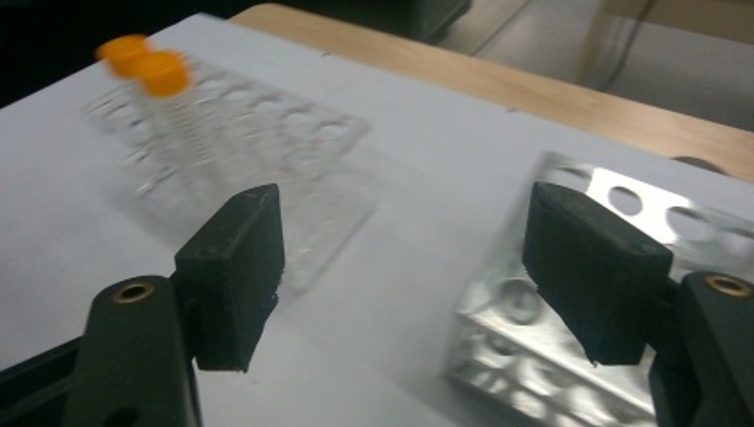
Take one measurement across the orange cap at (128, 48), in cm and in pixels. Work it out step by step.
Real size: about 2.1 cm
Edges: (110, 67), (142, 35)
Size in the image = sqrt((142 - 110)^2 + (67 - 35)^2) = 45 px
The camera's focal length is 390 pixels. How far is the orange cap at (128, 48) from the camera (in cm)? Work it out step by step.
Depth = focal length * real size / size in the image = 390 * 2.1 / 45 = 18.2 cm
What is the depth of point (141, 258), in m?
0.245
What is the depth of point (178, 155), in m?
0.204
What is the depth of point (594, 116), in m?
0.359
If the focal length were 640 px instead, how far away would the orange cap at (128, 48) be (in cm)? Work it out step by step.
Depth = focal length * real size / size in the image = 640 * 2.1 / 45 = 29.9 cm
